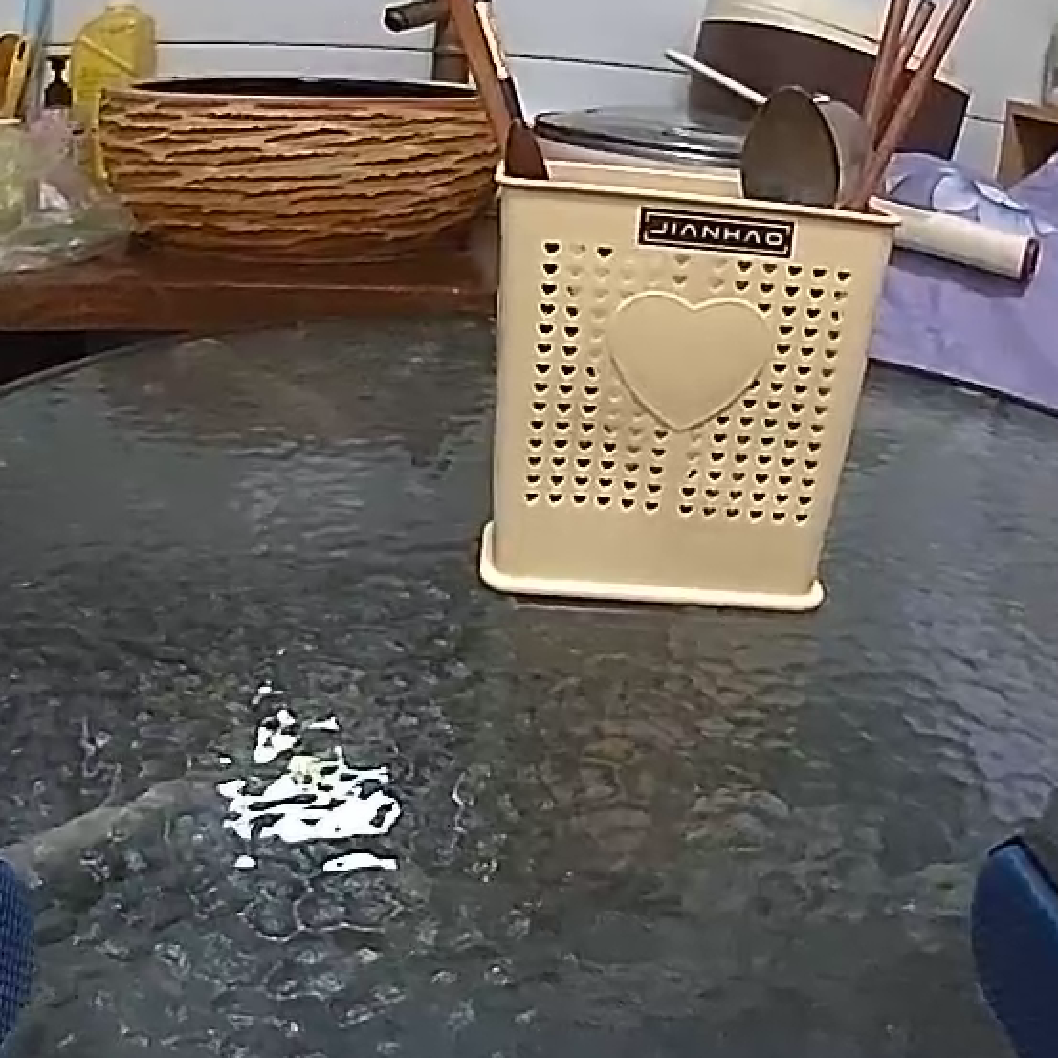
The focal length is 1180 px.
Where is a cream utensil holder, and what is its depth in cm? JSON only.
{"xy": [683, 335], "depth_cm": 40.3}
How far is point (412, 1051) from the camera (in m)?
0.239
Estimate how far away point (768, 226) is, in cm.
38.6
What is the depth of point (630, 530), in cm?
43.7
